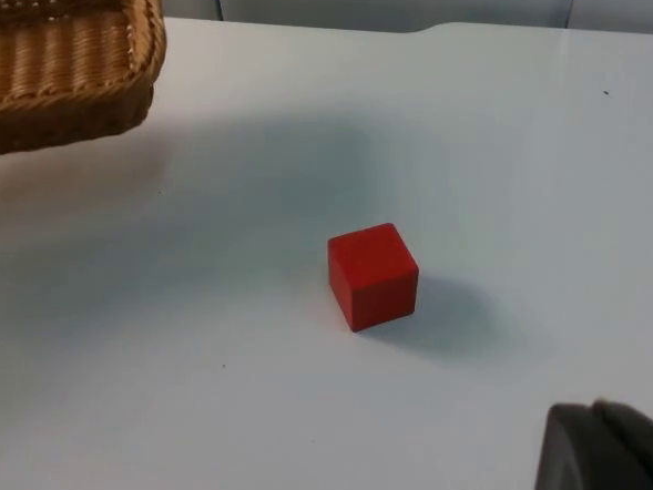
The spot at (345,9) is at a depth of 0.81 metres.
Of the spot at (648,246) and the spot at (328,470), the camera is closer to the spot at (328,470).
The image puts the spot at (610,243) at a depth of 0.53 metres.
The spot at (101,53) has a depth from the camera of 0.54 metres.
